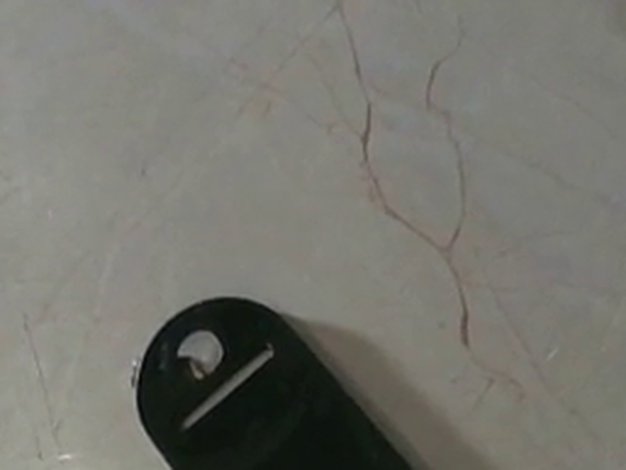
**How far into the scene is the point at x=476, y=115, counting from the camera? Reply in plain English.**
It's about 12.0 centimeters away.

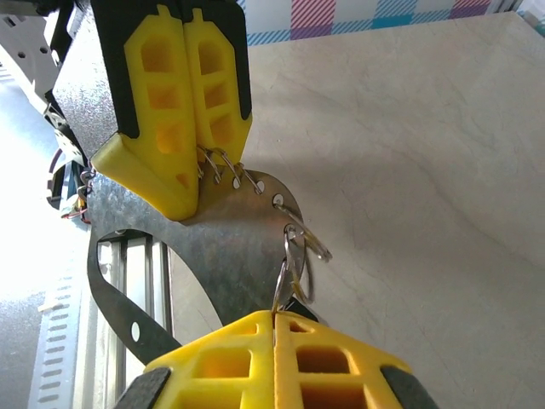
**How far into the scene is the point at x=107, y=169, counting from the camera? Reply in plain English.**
It's about 10.9 centimeters away.

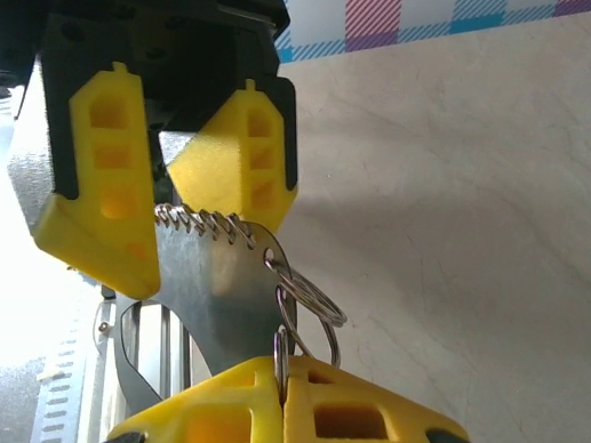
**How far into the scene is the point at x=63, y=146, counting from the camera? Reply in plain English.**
It's about 10.7 centimeters away.

